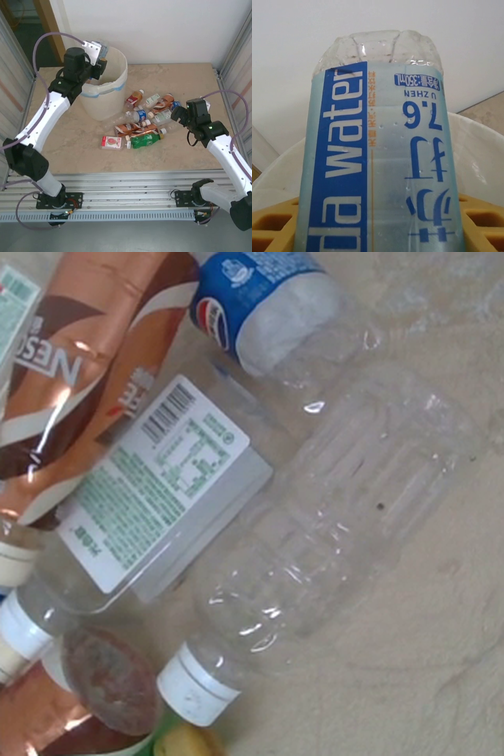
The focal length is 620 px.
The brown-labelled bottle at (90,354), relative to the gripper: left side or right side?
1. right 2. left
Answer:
2.
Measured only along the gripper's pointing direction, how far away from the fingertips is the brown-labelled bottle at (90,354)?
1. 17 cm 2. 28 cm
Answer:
1.
